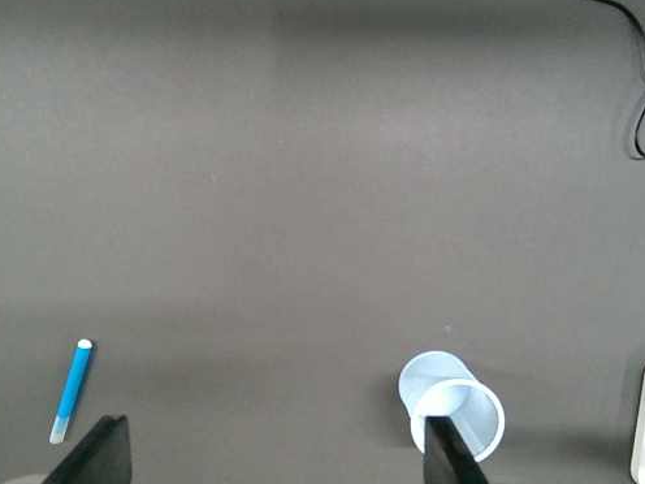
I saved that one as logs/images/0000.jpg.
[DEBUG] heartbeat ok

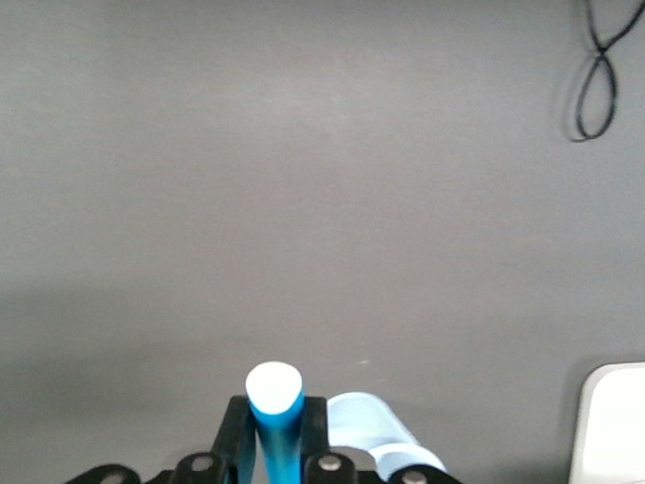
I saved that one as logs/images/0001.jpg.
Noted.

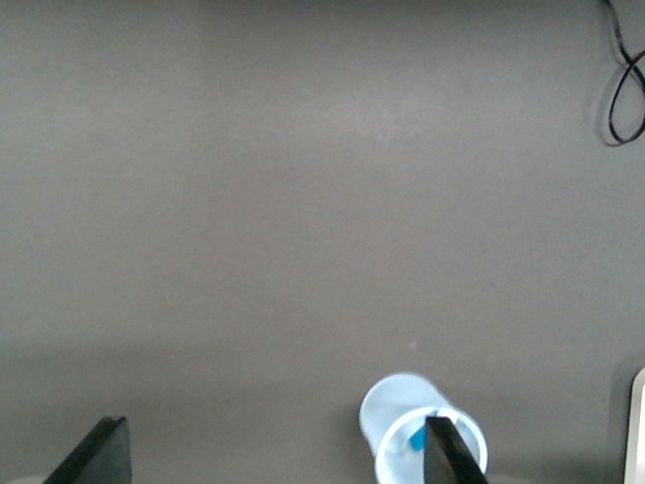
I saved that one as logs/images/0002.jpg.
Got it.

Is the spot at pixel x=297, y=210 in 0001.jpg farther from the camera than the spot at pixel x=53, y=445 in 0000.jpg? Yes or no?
no
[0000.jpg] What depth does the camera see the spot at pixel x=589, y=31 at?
approx. 53.7 cm
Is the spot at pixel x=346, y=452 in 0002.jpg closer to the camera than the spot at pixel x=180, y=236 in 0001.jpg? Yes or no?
no
